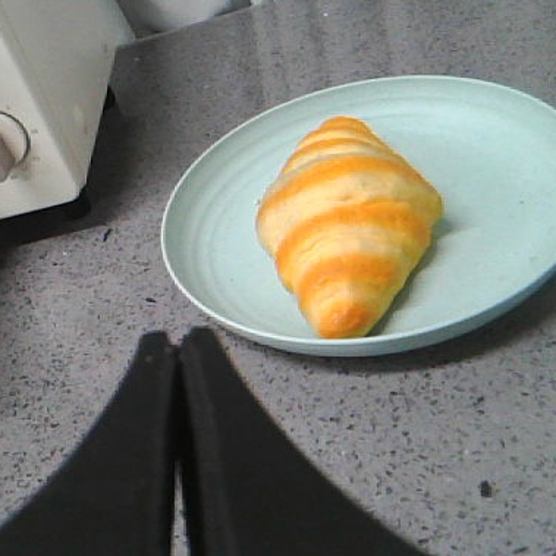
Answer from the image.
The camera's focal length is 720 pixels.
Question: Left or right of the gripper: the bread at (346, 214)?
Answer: To grasp the bread at (346, 214), the jaws have to slide right.

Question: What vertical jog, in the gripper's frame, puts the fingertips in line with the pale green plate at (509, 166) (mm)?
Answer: The up/down offset of the pale green plate at (509, 166) from the tool axis, in the gripper's own frame, is 44mm down.

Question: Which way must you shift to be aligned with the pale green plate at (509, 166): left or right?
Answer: In the photo, the pale green plate at (509, 166) is found to the right of the gripper.

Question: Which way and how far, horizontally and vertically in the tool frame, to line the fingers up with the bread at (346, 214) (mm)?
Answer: The in-plane displacement from the gripper axis to the bread at (346, 214) amounts to 71mm right and 47mm down.

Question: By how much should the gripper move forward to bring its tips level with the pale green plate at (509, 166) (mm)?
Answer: The gripper's remaining advance to be level with the pale green plate at (509, 166) is 237mm.

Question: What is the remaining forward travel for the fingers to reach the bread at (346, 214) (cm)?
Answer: The axial distance from the jaws to the bread at (346, 214) is 18.4cm.

